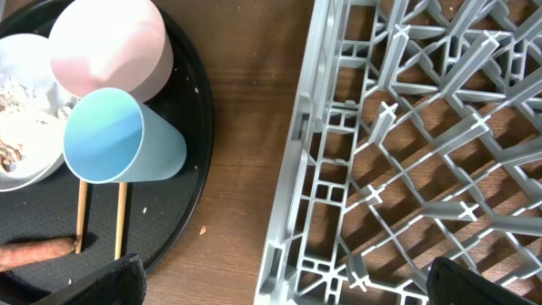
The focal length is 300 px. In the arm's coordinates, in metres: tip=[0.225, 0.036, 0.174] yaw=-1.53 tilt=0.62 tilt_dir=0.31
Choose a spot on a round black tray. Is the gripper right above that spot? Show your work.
Round black tray: pixel (35, 210)
Spot straight below the gripper: (319, 233)
Gap right in the picture ~ -0.322 m
Gap up in the picture ~ 0.017 m
Picture right, in the arm's axes = (cos(yaw), sin(yaw)) = (cos(-1.53), sin(-1.53)) = (0.041, -0.999)
Picture up, in the arm's axes = (-sin(yaw), cos(yaw)) = (0.999, 0.041)
Move = gap right * picture right + gap up * picture up = -0.322 * (0.041, -0.999) + 0.017 * (0.999, 0.041) = (0.004, 0.322) m
Goal = tip + move = (0.225, 0.036) + (0.004, 0.322) = (0.229, 0.358) m
Length of the move = sqrt(0.004**2 + 0.322**2) = 0.322 m
Lined up (within 0.02 m)? 0.322 >= 0.02, so no
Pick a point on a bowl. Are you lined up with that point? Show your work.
Bowl: pixel (23, 71)
Spot straight below the gripper: (319, 233)
Gap right in the picture ~ -0.366 m
Gap up in the picture ~ 0.188 m
Picture right, in the arm's axes = (cos(yaw), sin(yaw)) = (cos(-1.53), sin(-1.53)) = (0.041, -0.999)
Picture up, in the arm's axes = (-sin(yaw), cos(yaw)) = (0.999, 0.041)
Move = gap right * picture right + gap up * picture up = -0.366 * (0.041, -0.999) + 0.188 * (0.999, 0.041) = (0.173, 0.373) m
Goal = tip + move = (0.225, 0.036) + (0.173, 0.373) = (0.398, 0.409) m
Length of the move = sqrt(0.173**2 + 0.373**2) = 0.411 m
Lined up (within 0.02 m)? 0.411 >= 0.02, so no
